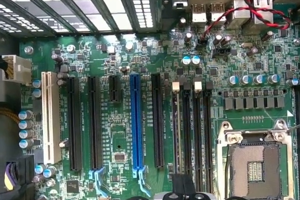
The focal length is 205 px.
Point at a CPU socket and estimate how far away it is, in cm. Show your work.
Pixel: (255, 166)
Edge pixels: (216, 161), (292, 160)
Apparent size = sqrt((292 - 216)^2 + (161 - 160)^2) = 76 px
Physical size: about 7.8 cm
Depth = focal length * physical size / apparent size = 205 * 7.8 / 76 = 21.0 cm
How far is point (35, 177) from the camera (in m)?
0.191
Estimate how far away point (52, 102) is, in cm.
18.9
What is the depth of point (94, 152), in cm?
19.7
